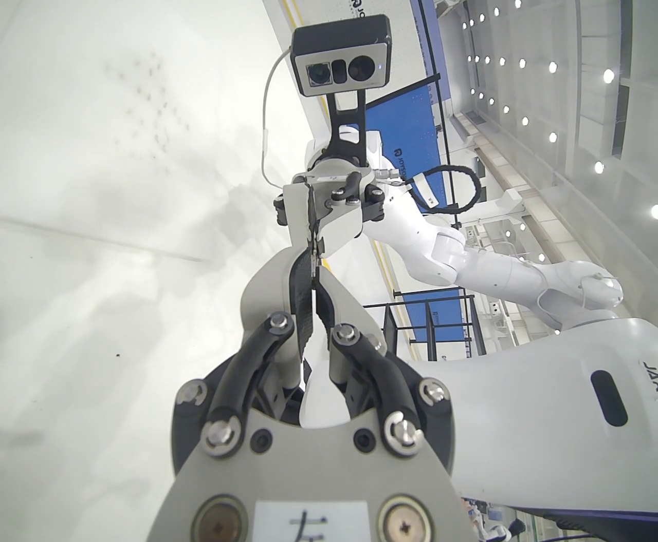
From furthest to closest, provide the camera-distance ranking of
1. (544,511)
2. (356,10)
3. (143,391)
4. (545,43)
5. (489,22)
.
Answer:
(489,22)
(545,43)
(356,10)
(544,511)
(143,391)

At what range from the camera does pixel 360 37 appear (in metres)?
0.156

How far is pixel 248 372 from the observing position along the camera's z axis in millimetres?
70

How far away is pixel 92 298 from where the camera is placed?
0.181 meters

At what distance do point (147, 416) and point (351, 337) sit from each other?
0.230 m

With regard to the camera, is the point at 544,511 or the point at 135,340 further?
the point at 544,511

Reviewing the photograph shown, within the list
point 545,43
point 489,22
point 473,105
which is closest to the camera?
point 545,43

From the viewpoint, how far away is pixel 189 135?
275 millimetres

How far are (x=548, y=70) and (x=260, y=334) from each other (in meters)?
6.891

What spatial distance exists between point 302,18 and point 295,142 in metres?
2.752

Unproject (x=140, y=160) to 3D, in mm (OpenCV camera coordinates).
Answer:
(-169, -104, 222)

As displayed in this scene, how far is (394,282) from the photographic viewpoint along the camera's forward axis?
443.1cm

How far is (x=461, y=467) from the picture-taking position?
33.3 centimetres

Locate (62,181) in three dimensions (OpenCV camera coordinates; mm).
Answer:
(-190, -66, 168)

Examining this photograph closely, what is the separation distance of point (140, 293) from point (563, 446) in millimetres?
516

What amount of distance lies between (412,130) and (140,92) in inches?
114.51

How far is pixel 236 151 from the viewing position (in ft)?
1.140

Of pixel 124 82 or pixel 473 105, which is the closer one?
pixel 124 82

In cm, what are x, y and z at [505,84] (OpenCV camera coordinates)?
(430.1, -433.4, 530.7)

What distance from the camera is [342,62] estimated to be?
0.548 feet

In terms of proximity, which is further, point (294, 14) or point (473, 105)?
point (473, 105)

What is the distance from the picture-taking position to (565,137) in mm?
4213

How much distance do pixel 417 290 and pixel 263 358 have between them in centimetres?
464.8
